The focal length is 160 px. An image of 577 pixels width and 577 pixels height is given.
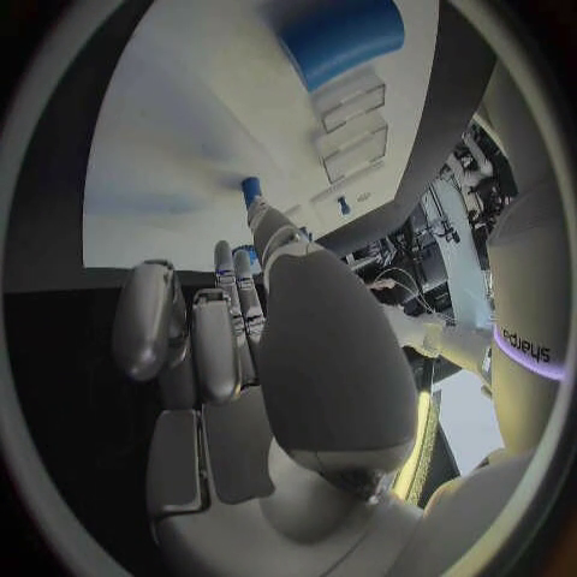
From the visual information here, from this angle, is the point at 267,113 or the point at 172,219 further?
the point at 172,219

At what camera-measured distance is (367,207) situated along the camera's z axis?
0.949ft

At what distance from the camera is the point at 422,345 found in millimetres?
382

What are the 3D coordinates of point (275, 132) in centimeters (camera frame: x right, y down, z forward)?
(-0.7, -9.9, 10.6)

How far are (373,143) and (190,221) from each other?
0.652 ft

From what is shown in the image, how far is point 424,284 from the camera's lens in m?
1.155

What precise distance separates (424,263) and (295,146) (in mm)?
1625

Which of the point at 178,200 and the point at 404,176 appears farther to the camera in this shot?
the point at 404,176

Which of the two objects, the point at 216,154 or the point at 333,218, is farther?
the point at 333,218

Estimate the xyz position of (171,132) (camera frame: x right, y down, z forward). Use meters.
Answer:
(-0.074, -0.081, 0.071)

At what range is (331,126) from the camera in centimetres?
10.1

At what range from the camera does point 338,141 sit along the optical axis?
0.113 meters

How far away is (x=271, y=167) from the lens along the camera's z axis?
138 millimetres

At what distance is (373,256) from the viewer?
5.191ft

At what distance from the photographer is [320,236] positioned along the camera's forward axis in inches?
14.22

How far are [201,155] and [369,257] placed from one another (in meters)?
1.811

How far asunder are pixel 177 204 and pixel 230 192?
53 mm

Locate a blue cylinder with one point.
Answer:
(337, 37)
